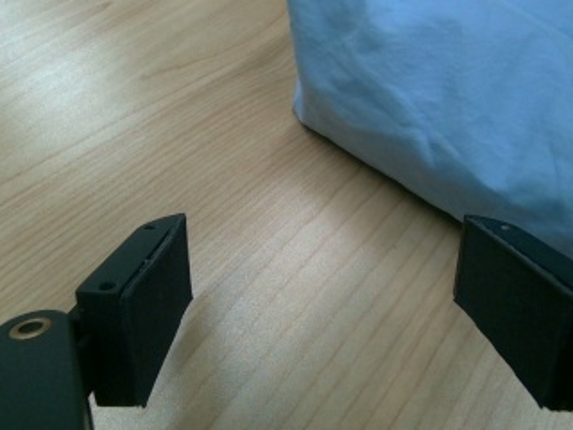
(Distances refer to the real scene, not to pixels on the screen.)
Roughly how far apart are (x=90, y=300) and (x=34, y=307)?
6.7 centimetres

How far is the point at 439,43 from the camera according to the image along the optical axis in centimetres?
10.7

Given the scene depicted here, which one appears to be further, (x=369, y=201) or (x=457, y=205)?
(x=369, y=201)

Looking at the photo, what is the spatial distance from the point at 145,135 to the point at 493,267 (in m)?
0.13

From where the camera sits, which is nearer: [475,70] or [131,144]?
[475,70]

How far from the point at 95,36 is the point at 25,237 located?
108 millimetres

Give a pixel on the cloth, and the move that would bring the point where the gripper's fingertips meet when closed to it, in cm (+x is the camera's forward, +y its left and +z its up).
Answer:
[520,108], offset (-1.2, -5.1, 3.6)

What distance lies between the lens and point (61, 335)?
0.06 meters

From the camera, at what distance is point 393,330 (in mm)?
112

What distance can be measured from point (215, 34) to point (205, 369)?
0.15 m

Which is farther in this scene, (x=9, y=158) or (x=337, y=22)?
(x=9, y=158)

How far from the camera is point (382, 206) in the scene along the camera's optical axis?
134 mm

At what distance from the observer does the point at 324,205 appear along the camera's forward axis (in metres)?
0.13

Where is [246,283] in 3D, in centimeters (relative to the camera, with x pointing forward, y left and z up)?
(11.9, 1.2, -2.1)

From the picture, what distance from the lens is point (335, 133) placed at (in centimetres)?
13.3

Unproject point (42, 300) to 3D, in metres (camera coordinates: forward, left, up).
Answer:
(0.116, 0.073, -0.025)

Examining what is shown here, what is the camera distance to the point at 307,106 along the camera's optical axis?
0.441 feet

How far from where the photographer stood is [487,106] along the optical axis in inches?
4.03
